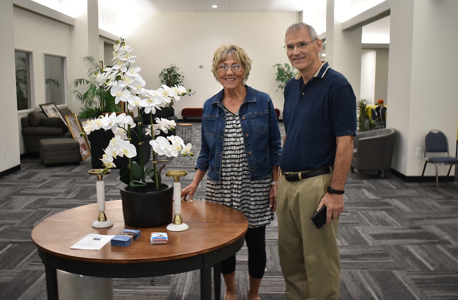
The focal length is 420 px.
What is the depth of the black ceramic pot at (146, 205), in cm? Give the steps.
Edges: (122, 204), (172, 204)
Actual size ~ 23.5 cm
Size in pixels = 172 - 122 = 50 px
Distance = focal length * actual size / size in pixels = 420 * 23.5 / 50 = 197.4 cm
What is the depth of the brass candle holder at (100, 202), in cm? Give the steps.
Edges: (99, 168), (102, 228)
Actual size ~ 28.3 cm
Size in pixels = sqrt((102 - 99)**2 + (228 - 168)**2) = 60 px
Distance = focal length * actual size / size in pixels = 420 * 28.3 / 60 = 198.1 cm
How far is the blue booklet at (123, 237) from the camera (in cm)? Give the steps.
Edges: (114, 246), (137, 229)
Actual size ~ 11.9 cm
Size in pixels = sqrt((137 - 114)**2 + (246 - 229)**2) = 29 px
Distance = focal length * actual size / size in pixels = 420 * 11.9 / 29 = 172.3 cm
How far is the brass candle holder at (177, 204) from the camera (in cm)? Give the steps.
Edges: (176, 170), (177, 231)
Actual size ~ 28.6 cm
Size in pixels = sqrt((177 - 176)**2 + (231 - 170)**2) = 61 px
Distance = focal length * actual size / size in pixels = 420 * 28.6 / 61 = 196.9 cm
